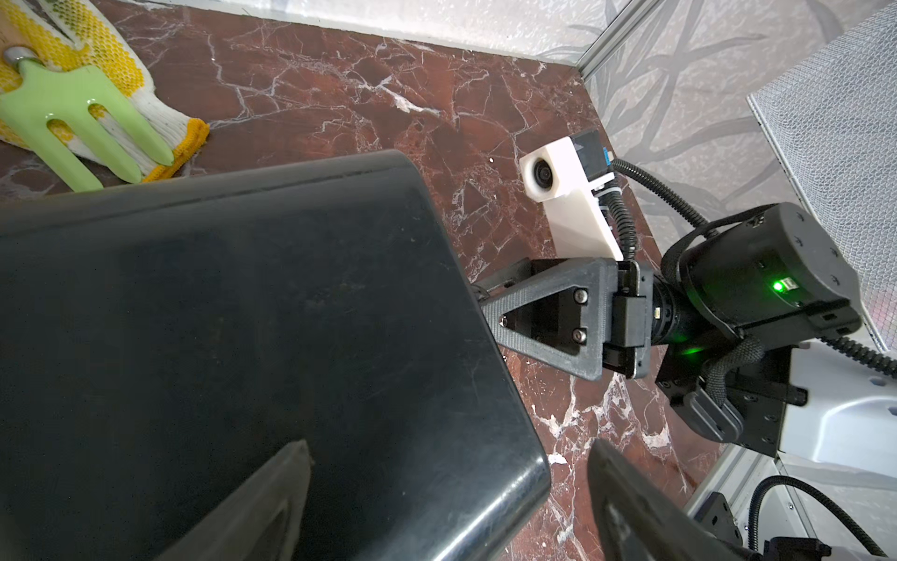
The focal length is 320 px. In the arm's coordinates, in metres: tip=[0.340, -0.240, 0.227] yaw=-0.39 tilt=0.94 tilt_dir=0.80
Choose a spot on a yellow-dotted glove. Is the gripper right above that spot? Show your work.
Yellow-dotted glove: pixel (91, 43)
Going straight down, the gripper lands at: (411, 448)
Error right in the image ~ -0.233 m
Error up in the image ~ 0.280 m
Image right, in the arm's axes = (cos(yaw), sin(yaw)) = (cos(-0.39), sin(-0.39)) = (0.925, -0.380)
Image up, in the arm's axes = (-sin(yaw), cos(yaw)) = (0.380, 0.925)
Move = error right * image right + error up * image up = -0.233 * (0.925, -0.380) + 0.280 * (0.380, 0.925) = (-0.109, 0.348) m
Target = tip + move = (0.340, -0.240) + (-0.109, 0.348) = (0.231, 0.108) m
Distance to move = sqrt((-0.109)**2 + 0.348**2) = 0.365 m
Lined up (within 0.02 m)? 0.365 >= 0.02, so no
